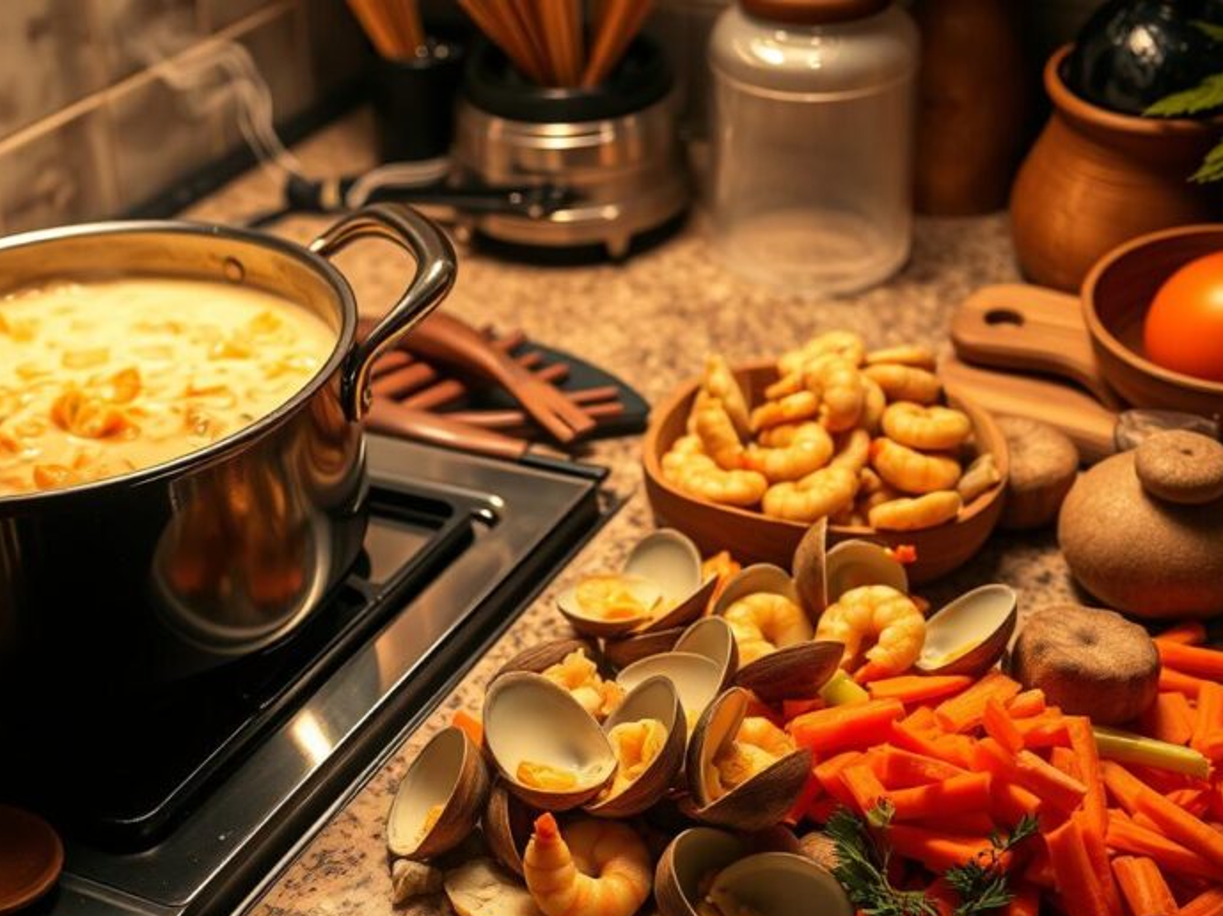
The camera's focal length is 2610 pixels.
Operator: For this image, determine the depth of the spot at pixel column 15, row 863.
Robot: That's 102.7 centimeters.
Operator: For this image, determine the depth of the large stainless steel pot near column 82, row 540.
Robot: That's 100.8 centimeters.
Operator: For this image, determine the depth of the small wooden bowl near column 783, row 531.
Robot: That's 116.6 centimeters.
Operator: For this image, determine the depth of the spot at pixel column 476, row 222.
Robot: That's 154.2 centimeters.
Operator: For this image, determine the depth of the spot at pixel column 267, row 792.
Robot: That's 106.7 centimeters.
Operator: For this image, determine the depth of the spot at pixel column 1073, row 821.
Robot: That's 99.4 centimeters.
